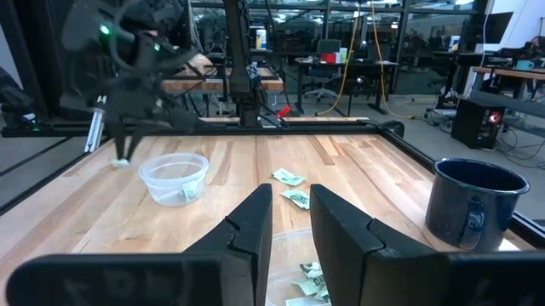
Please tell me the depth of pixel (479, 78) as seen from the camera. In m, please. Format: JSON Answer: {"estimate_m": 3.40}
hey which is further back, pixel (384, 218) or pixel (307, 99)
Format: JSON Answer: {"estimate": "pixel (307, 99)"}
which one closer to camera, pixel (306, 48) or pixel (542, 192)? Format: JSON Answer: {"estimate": "pixel (542, 192)"}
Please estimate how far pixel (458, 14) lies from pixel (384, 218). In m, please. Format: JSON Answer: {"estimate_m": 4.65}
